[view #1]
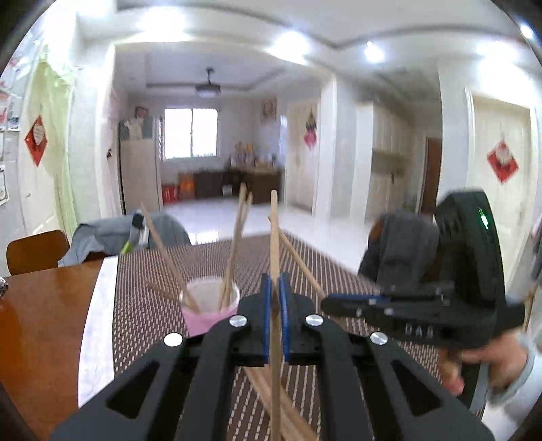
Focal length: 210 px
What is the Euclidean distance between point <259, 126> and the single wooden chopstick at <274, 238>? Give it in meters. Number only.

4.80

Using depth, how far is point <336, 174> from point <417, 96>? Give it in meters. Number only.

2.47

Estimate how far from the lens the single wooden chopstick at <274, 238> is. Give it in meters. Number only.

0.15

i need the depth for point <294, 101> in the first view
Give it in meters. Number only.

3.31

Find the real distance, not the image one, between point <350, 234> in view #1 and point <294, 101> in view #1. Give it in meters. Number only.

2.56

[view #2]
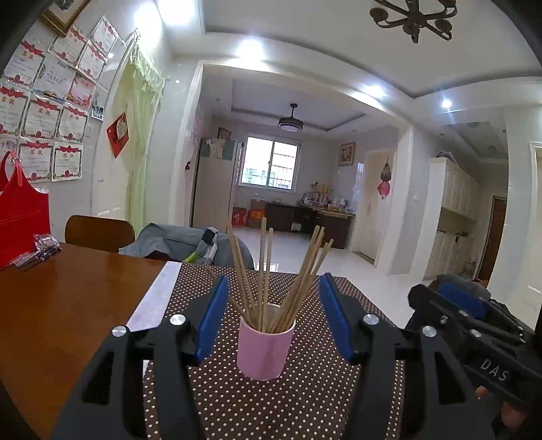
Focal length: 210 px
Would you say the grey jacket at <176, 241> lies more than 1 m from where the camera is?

no

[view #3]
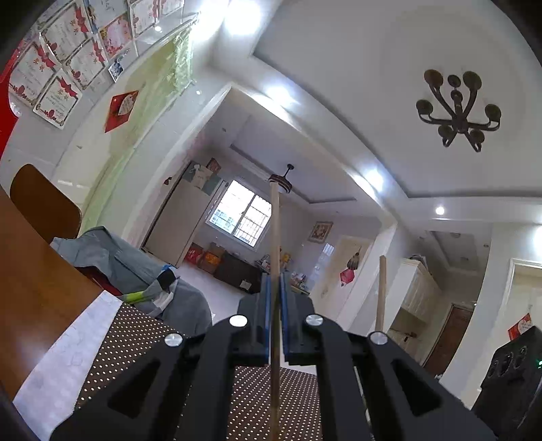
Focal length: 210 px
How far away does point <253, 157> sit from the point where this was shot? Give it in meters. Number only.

4.14

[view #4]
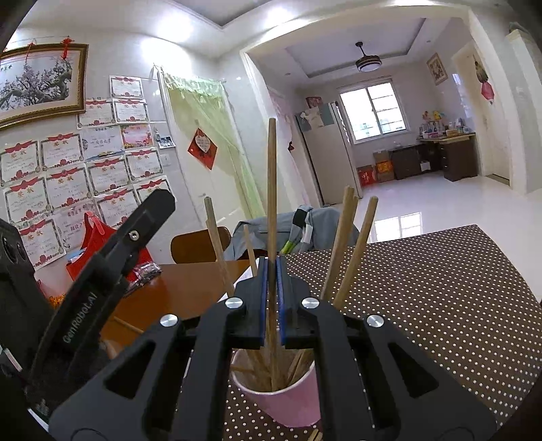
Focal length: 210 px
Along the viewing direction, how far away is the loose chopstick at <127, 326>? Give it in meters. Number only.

0.41

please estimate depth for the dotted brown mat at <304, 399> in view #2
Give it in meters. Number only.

0.23

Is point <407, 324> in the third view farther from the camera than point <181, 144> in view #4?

yes

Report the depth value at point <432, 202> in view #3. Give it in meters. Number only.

2.03

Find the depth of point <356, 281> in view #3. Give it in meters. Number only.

2.90

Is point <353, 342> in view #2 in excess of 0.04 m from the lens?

yes

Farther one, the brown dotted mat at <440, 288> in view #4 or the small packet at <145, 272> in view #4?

small packet

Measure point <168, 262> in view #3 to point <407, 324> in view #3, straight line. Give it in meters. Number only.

4.17

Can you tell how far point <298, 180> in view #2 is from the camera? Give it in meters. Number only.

4.79

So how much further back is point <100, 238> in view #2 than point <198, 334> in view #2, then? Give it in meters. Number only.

0.60

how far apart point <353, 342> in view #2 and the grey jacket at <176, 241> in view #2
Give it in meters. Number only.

0.77

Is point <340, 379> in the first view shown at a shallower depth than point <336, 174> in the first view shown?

yes

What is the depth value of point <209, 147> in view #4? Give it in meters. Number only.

1.92

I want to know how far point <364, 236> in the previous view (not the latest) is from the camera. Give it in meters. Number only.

3.36

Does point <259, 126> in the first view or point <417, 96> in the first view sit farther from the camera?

point <259, 126> in the first view

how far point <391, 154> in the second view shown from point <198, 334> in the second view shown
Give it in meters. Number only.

3.68

